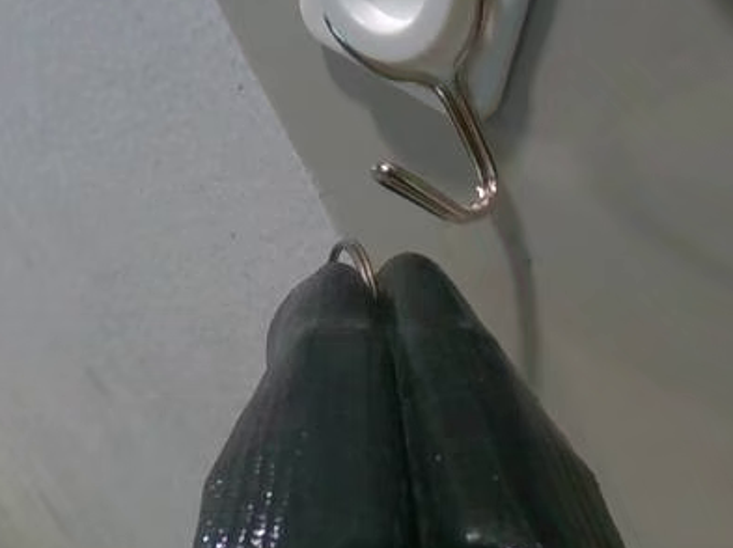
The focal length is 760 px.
In this picture, how far from the camera is point (403,25)?
Answer: 10.5 centimetres
Less than 7 centimetres from the camera: is that where point (262,252) is?
Answer: no
How far into the scene is the hook at (441,92), counting from the camera?
Answer: 10.9 centimetres
point (120,383) further from lens than point (461,302)
Answer: yes
From this vantage point, how far off is point (336,351)?
Answer: 7.3 centimetres
Identify the one closer to the camera: point (715,6) or point (217,28).
Answer: point (715,6)
what is distance between the hook at (441,92) and point (461,302)
Answer: 3.3 centimetres
Distance of point (715,6) relative to point (262,252)?
Answer: 12.0 centimetres
